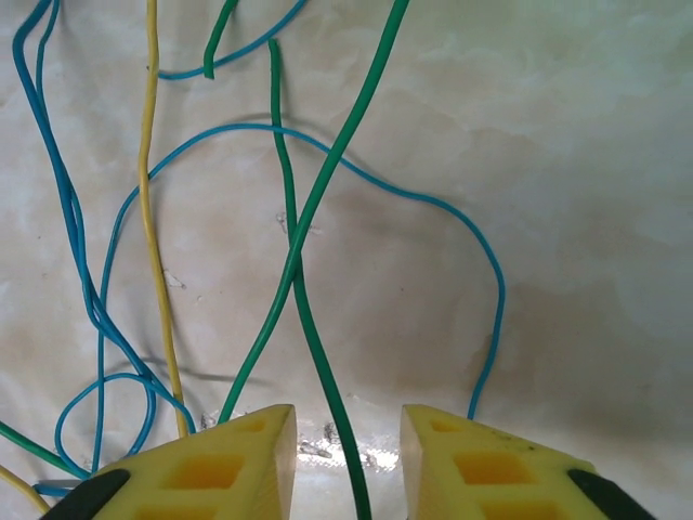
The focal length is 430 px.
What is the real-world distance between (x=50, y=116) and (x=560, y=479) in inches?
8.04

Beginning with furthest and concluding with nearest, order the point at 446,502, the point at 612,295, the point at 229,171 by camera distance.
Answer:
the point at 229,171 > the point at 612,295 > the point at 446,502

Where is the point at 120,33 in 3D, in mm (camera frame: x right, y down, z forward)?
(-86, -88, 160)

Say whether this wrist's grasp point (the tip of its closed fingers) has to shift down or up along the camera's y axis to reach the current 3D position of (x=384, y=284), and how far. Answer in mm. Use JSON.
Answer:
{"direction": "up", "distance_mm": 29}

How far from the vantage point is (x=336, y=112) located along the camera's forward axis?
0.466 ft

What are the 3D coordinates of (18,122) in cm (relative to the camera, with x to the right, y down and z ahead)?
(-13.3, -5.7, 17.1)

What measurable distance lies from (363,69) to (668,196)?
0.099 m

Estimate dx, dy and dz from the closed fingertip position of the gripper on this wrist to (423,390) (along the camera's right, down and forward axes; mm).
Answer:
(24, 5, 42)

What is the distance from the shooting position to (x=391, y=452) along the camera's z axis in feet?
0.453

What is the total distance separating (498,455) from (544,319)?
68 mm

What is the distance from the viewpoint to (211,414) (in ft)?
0.499

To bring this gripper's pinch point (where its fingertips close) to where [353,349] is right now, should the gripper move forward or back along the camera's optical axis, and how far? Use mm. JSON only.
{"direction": "forward", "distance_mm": 47}

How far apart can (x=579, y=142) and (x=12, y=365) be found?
0.737 feet

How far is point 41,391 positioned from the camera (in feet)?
0.553

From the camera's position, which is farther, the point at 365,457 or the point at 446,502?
the point at 365,457

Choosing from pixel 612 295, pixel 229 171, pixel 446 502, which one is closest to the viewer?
pixel 446 502

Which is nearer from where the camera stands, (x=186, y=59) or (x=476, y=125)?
(x=476, y=125)

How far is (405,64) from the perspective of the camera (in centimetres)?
13.7

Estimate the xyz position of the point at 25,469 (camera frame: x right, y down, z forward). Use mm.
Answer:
(-130, 83, 170)

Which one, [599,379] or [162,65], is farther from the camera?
[162,65]

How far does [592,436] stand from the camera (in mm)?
125

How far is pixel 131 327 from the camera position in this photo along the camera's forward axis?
6.28 inches

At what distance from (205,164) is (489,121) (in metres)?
0.098

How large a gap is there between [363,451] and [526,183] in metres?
0.100

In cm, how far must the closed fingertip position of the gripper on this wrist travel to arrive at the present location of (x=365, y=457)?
5.5

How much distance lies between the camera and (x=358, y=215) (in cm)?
14.0

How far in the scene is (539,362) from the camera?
0.420 feet
